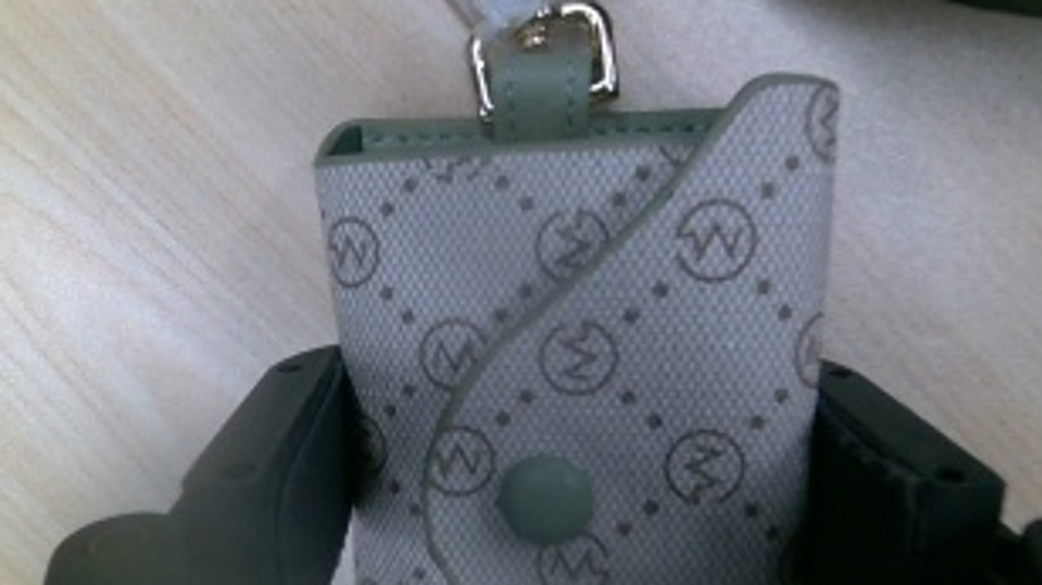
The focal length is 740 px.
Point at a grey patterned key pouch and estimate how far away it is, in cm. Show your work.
Position in the image: (576, 268)
Edge pixels: (363, 417), (810, 417)
Apparent size = 810 − 363 = 447 px
Actual size ≈ 4.7 cm
Distance = focal length × actual size ÷ apparent size = 740 × 4.7 ÷ 447 = 7.8 cm
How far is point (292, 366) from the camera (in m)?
0.089
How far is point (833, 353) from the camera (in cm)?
10.6
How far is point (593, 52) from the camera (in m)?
0.084
